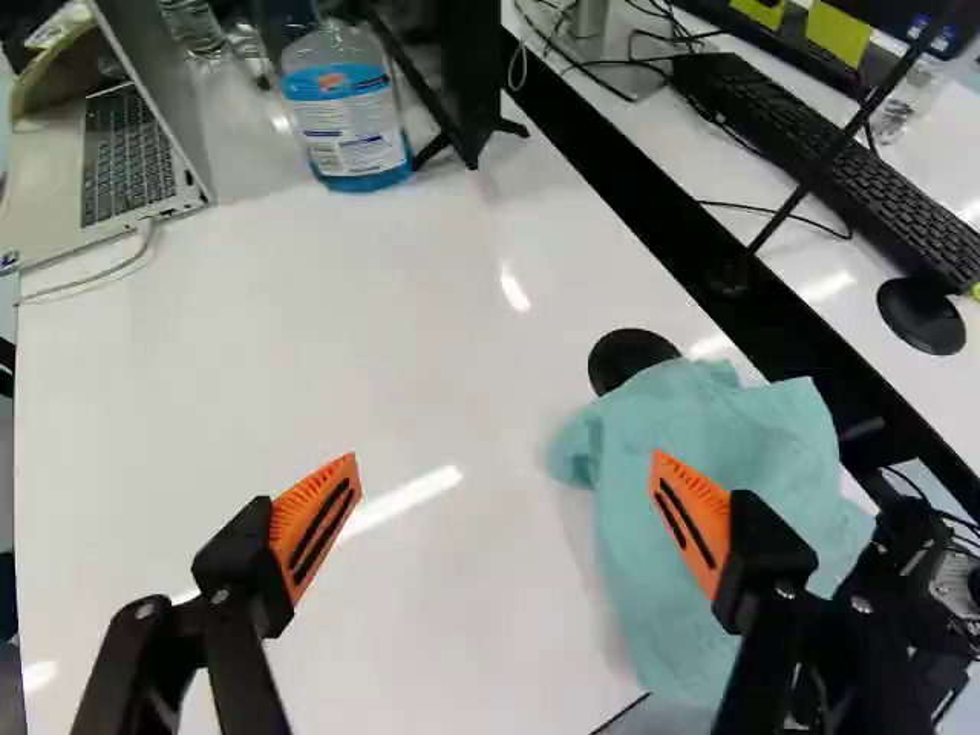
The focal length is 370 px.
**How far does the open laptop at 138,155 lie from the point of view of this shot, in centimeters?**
The open laptop at 138,155 sits about 41.3 cm away.

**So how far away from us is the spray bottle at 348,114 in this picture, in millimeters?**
The spray bottle at 348,114 sits about 335 mm away.

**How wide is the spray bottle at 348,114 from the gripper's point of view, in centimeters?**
My estimate is 9.5 cm.

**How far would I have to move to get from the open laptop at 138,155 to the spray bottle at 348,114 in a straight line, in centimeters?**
About 29.2 cm.

